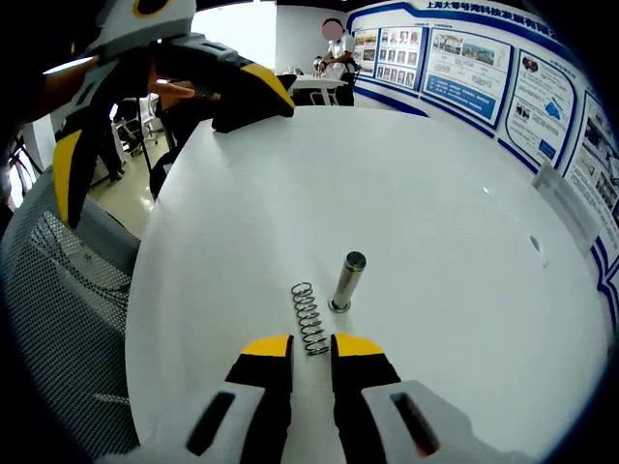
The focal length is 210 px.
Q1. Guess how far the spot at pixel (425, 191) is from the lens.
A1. 25.7 cm

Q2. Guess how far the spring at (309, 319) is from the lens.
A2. 13.7 cm

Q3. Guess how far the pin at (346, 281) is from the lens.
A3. 11.1 cm

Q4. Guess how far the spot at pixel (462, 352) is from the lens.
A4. 11.4 cm

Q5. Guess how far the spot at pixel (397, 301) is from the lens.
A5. 14.8 cm

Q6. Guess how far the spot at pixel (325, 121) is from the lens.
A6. 44.8 cm

